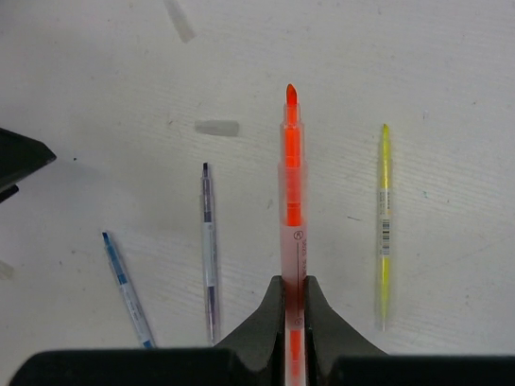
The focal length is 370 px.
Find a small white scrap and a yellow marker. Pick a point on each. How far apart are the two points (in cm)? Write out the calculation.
Small white scrap: pixel (176, 13), depth: about 28.3 cm
Yellow marker: pixel (384, 266), depth: about 26.3 cm
Offset across the image: about 24.7 cm
Depth offset = 28.3 - 26.3 = 2.0 cm
Straight-line distance = sqrt(offset across the image^2 + depth offset^2) = sqrt(24.7^2 + 2.0^2) = 24.8 cm
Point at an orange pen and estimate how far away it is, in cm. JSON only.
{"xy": [291, 168], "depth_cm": 11.8}
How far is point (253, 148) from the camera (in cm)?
27.8
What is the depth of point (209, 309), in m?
0.28
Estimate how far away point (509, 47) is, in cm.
24.9
